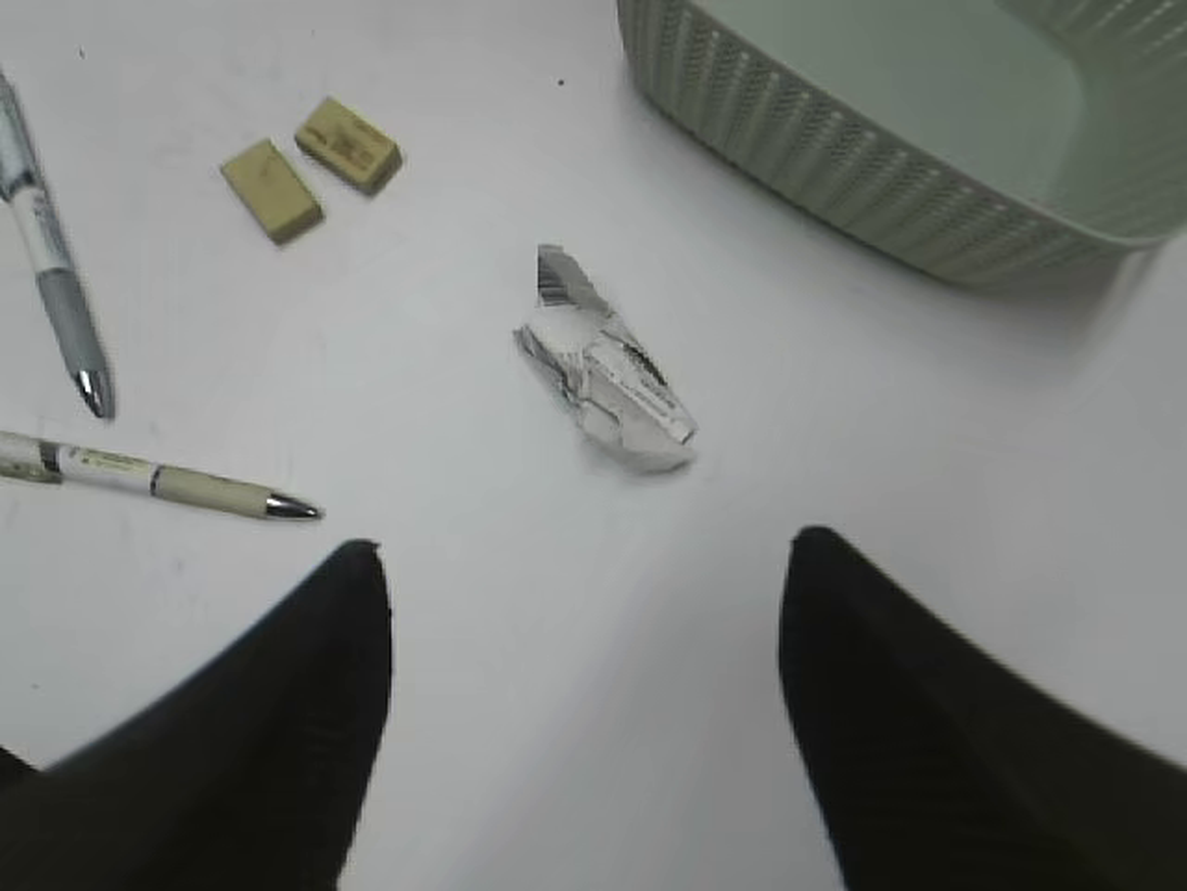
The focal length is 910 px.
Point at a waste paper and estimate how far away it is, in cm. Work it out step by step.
Position in the image: (605, 381)
Opposite edges: (538, 289), (672, 471)
Apparent span = √((672 − 538)² + (471 − 289)²) = 226 px
Real span ≈ 8.3 cm
Distance from the camera = focal length × real span / apparent span = 910 × 8.3 / 226 = 33.4 cm
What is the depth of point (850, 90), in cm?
36.7
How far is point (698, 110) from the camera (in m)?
0.329
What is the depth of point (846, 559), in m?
0.108
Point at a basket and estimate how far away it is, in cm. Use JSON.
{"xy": [891, 158], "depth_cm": 28.1}
